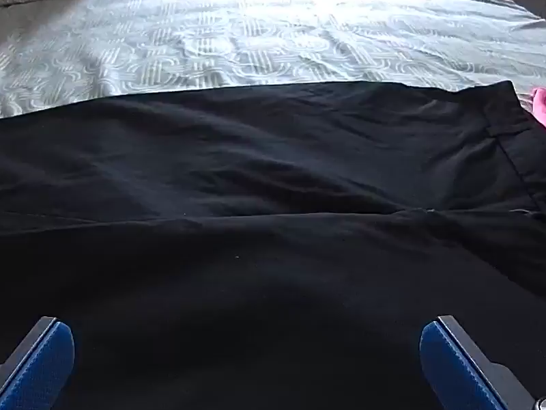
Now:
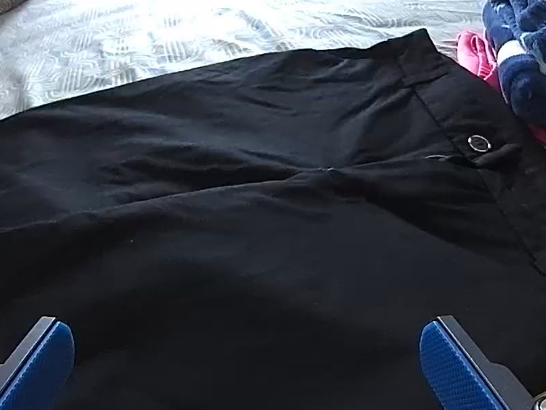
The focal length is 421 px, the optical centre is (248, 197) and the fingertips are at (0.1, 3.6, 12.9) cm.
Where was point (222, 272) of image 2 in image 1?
[323, 300]
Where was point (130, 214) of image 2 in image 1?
[234, 228]
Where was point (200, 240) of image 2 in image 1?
[301, 264]
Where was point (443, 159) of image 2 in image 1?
[528, 214]
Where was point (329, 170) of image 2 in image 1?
[429, 211]
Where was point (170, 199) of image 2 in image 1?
[273, 219]
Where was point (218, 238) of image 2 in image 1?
[323, 266]
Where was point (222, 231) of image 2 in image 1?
[324, 259]
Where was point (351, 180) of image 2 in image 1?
[448, 224]
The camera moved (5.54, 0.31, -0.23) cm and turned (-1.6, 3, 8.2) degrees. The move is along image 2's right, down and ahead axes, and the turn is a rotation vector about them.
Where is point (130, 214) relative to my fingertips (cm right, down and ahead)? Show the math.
Same point in image 1: (234, 228)
Lens distortion: small
Corrected for the turn = (234, 228) rotated by (1.6, -3, -8.2) degrees = (216, 220)
Parallax in x = 216 - 130 = 86 px
Pixels from centre = 216 - 248 = -32 px
Depth = (focal length * move right - pixels from centre * move ahead) / parallax = (421 * 5.54 - (-32) * (-0.23)) / 86 = (2332.34 - 7.36) / 86 = 2324.98 / 86 = 27.0 cm
Right of the camera: about -7.8 cm
Down from the camera: about 1.1 cm
From the fingertips = (right, down, depth) - fingertips = (-7.8, 1.1, 27.0) - (0.1, 3.6, 12.9) = (-7.9, -2.5, 14.1) cm
Is that point where the fingertips would close? no
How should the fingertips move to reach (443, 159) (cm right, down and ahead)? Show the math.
Same point in image 1: (528, 214)
Lens distortion: too large to triangulate
Depth by eye: about 28.4 cm
Right of the camera: about 14.3 cm
Down from the camera: about -2.8 cm
From the fingertips = (right, down, depth) - fingertips = (14.3, -2.8, 28.4) - (0.1, 3.6, 12.9) = (14.2, -6.4, 15.5) cm
Is that point where the fingertips would close? no
